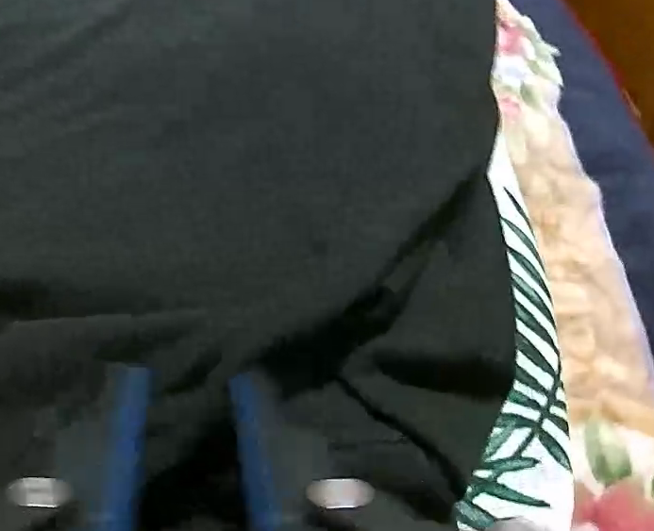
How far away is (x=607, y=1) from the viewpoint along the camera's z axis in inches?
57.54

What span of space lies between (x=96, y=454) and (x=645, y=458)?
477 millimetres

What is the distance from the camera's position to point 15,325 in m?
0.119

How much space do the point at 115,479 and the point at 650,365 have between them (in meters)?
0.544

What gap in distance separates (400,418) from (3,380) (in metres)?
0.086

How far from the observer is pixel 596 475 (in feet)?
1.369

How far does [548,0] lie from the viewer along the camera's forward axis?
0.943 metres

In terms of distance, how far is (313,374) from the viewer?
0.131 metres

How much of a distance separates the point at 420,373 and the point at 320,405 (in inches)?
0.99

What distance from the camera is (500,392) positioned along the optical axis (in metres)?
0.142

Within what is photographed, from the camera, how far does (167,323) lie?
0.410ft

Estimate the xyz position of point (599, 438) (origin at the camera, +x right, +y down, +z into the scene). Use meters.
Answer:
(0.228, 0.138, 0.441)

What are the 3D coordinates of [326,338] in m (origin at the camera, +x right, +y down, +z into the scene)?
(0.000, 0.016, 0.133)

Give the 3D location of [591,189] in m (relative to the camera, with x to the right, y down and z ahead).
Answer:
(0.304, -0.081, 0.634)

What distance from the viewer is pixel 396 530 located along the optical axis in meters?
0.074

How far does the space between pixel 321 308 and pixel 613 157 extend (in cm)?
66.8

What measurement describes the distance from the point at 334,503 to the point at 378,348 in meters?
0.061

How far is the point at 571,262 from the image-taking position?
558 millimetres
